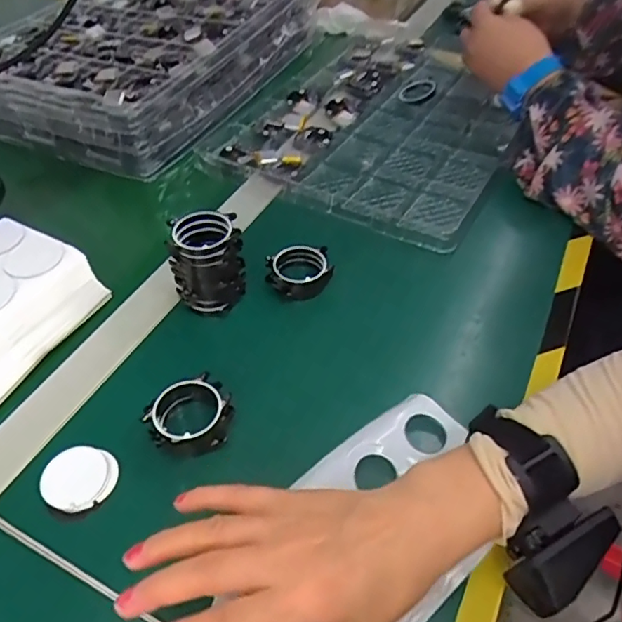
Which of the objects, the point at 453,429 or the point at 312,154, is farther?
the point at 312,154

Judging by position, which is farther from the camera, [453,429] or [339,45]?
[339,45]

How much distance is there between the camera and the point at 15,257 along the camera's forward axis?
425 mm

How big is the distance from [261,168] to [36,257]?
0.804ft

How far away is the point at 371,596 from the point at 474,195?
412 millimetres

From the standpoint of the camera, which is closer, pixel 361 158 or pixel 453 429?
pixel 453 429

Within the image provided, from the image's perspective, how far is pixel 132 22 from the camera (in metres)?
0.717

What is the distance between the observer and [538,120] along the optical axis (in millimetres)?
547

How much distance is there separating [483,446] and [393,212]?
293mm

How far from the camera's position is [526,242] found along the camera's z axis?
53.3 centimetres

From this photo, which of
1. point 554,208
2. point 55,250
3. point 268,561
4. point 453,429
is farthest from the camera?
point 554,208

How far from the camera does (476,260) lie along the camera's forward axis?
0.498 metres

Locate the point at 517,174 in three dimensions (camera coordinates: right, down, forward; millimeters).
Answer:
(223, -148, 592)

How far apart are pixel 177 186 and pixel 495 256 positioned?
36.7 cm

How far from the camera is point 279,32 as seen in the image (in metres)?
0.747

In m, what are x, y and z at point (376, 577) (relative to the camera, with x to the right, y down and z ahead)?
(0.031, 0.126, 0.259)

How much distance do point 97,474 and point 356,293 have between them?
0.258m

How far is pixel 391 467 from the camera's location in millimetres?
352

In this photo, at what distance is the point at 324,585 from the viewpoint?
252mm

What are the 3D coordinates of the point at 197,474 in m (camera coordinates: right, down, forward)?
(-0.075, 0.109, 0.362)

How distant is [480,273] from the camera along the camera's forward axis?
493 millimetres

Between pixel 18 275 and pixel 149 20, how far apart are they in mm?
464

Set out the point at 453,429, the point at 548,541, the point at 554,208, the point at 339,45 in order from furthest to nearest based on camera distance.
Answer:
the point at 339,45 > the point at 554,208 > the point at 453,429 > the point at 548,541
